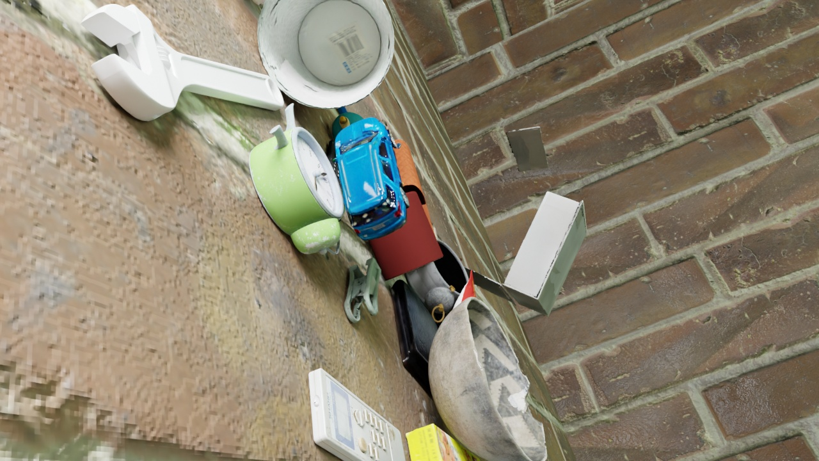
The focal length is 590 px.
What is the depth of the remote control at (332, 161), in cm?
63.7
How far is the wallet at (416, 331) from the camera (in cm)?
67.7
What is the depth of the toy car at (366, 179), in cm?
49.3
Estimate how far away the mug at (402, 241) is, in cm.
69.5
